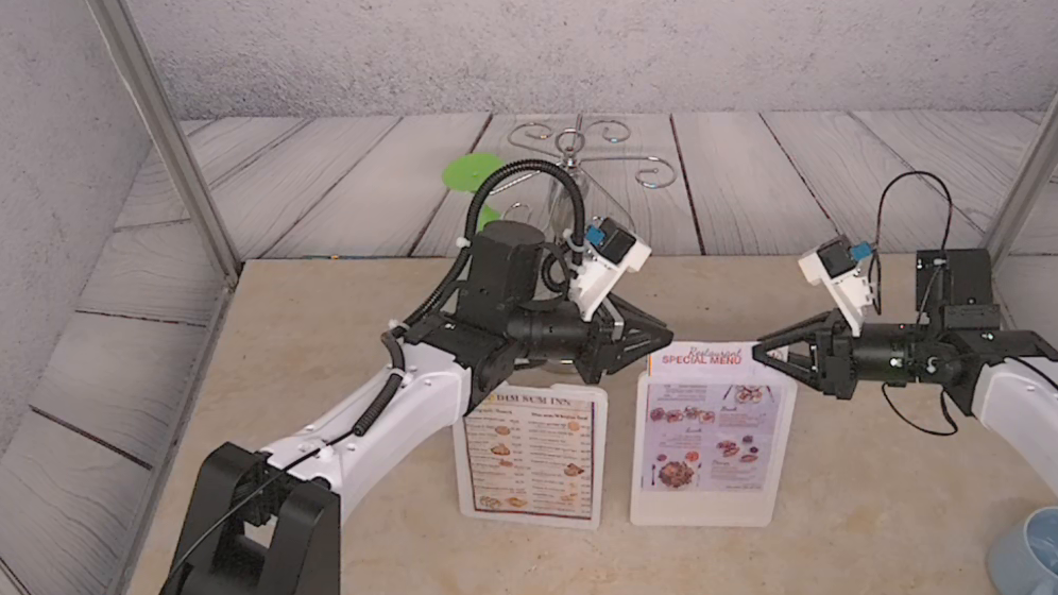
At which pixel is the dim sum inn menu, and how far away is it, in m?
(532, 452), 0.883 m
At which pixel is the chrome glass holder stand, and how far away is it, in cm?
(572, 148), 91.0 cm
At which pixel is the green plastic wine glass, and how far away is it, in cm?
(464, 175), 94.0 cm
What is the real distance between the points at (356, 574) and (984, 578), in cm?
71.7
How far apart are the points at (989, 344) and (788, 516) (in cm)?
38.2
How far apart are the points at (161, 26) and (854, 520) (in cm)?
102.6
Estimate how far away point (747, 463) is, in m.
0.90
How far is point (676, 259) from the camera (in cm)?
125.6
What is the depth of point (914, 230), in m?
1.24
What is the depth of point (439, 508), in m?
0.97
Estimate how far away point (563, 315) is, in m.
0.75
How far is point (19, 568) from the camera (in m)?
0.79
